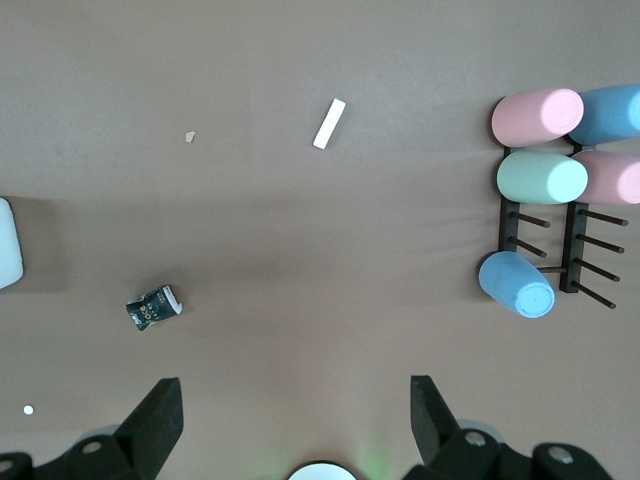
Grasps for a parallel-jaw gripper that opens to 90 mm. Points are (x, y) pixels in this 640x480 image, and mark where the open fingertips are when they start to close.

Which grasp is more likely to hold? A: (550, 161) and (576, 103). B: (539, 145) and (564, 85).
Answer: B

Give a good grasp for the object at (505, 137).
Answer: [[542, 82], [543, 149]]

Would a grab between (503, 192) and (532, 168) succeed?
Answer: No

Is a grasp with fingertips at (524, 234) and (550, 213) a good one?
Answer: Yes

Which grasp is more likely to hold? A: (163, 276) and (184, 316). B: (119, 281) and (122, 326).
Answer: A

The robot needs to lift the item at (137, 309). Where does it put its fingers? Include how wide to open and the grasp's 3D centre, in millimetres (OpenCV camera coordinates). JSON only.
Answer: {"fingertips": [[144, 280], [168, 325]], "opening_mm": 85, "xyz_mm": [-275, 102, 638]}

